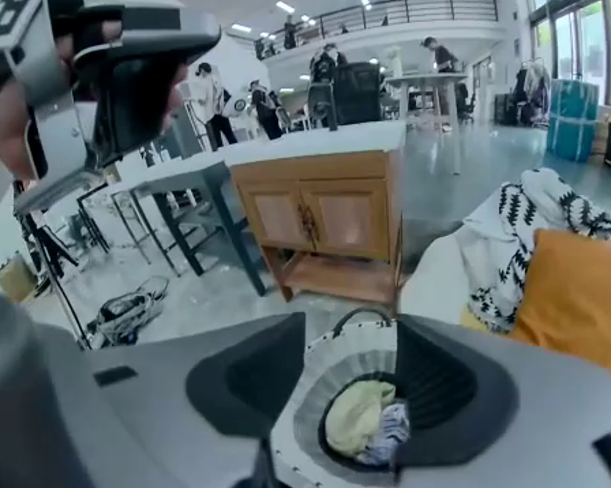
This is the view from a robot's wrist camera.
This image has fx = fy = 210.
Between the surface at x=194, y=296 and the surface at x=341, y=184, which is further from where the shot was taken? surface at x=194, y=296
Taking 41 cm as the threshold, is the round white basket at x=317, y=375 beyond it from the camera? yes
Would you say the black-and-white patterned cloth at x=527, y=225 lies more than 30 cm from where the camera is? yes
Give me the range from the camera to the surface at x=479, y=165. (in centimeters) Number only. 138.1
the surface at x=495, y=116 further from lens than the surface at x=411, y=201 yes
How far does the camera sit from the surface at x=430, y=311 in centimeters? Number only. 63.0
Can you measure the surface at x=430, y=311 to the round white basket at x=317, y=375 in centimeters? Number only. 42.9
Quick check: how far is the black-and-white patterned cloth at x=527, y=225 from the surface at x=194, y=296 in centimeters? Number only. 179.4
